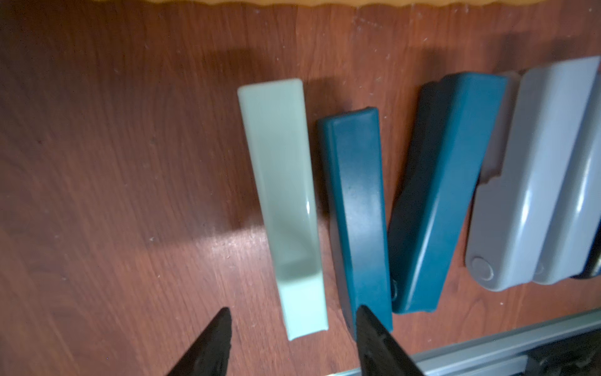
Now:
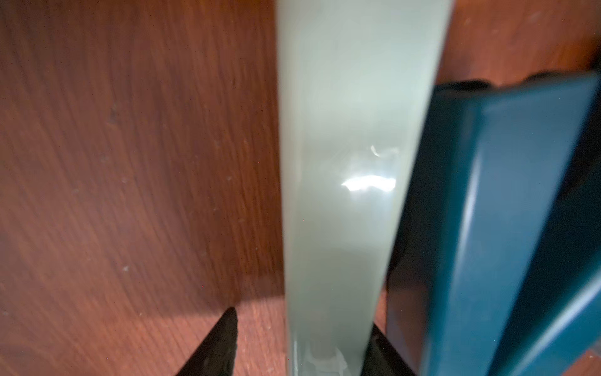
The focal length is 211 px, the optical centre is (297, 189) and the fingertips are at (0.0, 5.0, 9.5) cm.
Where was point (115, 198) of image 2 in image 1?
[149, 189]
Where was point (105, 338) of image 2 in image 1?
[132, 298]
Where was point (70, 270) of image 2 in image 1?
[114, 242]
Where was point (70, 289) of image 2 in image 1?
[112, 257]
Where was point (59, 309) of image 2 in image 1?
[102, 273]
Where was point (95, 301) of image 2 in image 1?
[128, 266]
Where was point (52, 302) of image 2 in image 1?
[98, 268]
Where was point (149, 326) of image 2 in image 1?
[165, 287]
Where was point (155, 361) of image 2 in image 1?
[166, 319]
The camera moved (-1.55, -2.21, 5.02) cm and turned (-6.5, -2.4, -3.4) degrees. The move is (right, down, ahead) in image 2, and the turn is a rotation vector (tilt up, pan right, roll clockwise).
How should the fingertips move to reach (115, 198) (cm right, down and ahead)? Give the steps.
Match in image 1: (149, 189)
Lens distortion: small
With the camera's turn undone = (149, 189) rotated by (6.5, 2.4, 3.4) degrees = (162, 157)
Disparity in x = 162 - 115 = 47 px
Pixels from centre = 162 - 297 = -135 px
Depth = (focal length * move right - pixels from centre * move ahead) / disparity = (211 * (-1.55) - (-135) * 5.02) / 47 = (-327.05 - (-677.7)) / 47 = 350.65 / 47 = 7.5 cm
Right of the camera = (x - centre x) * depth / focal length = (115 - 297) * 7.5 / 211 = -6.5 cm
Down from the camera = (y - centre y) * depth / focal length = (198 - 189) * 7.5 / 211 = 0.3 cm
Offset = (right, down, depth) - fingertips = (-6.5, 0.3, 7.5) - (0.0, 5.0, 9.5) = (-6.5, -4.7, -2.0) cm
Between the fingers? no
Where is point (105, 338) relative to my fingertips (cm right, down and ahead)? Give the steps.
Match in image 1: (132, 298)
Lens distortion: small
With the camera's turn undone = (132, 298) rotated by (6.5, 2.4, 3.4) degrees = (148, 258)
Disparity in y = 258 - 338 = -80 px
Pixels from centre = 258 - 189 = 69 px
Depth = (focal length * move down - pixels from centre * move ahead) / disparity = (211 * (-2.21) - 69 * 5.02) / (-80) = (-466.31 - 346.38) / (-80) = -812.69 / (-80) = 10.2 cm
Right of the camera ~ -9.3 cm
Down from the camera ~ 6.8 cm
Offset = (right, down, depth) - fingertips = (-9.3, 6.8, 10.2) - (0.0, 5.0, 9.5) = (-9.3, 1.8, 0.7) cm
Between the fingers? no
